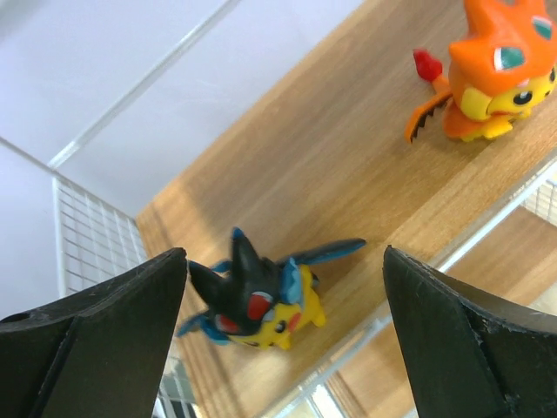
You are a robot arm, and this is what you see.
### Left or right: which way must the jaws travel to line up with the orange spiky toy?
right

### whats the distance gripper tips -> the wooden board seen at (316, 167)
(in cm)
about 8.4 centimetres

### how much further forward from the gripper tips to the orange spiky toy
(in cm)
about 4.4 centimetres

